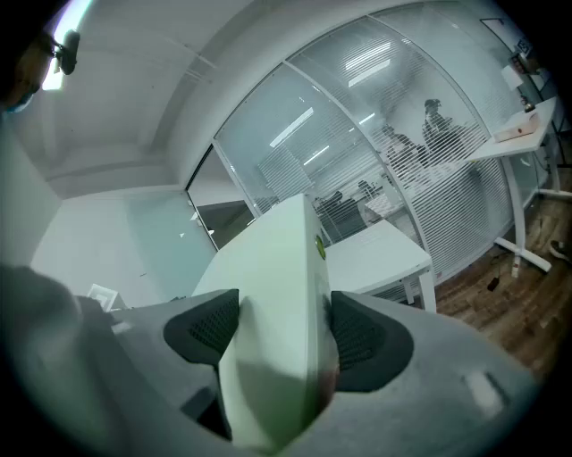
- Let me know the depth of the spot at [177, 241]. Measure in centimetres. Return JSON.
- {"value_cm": 135.5}
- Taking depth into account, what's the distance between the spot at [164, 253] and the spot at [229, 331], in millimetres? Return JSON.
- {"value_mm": 1737}
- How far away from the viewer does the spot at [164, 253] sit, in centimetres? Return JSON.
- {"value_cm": 119.6}
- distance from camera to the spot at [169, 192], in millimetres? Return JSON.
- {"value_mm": 1492}
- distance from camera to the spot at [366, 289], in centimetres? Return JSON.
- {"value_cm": 39.9}
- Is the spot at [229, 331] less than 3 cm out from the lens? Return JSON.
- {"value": false}
